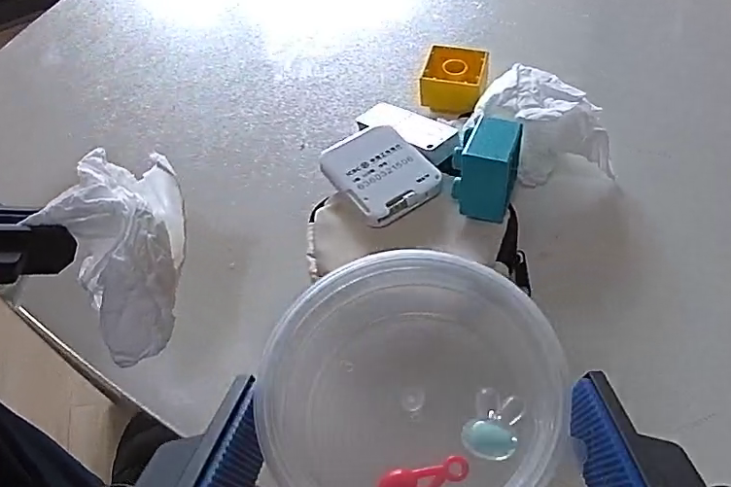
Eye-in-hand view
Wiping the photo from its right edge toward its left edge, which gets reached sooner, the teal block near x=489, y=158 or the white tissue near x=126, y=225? The teal block
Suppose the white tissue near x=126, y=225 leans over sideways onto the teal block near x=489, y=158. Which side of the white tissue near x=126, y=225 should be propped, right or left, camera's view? Right
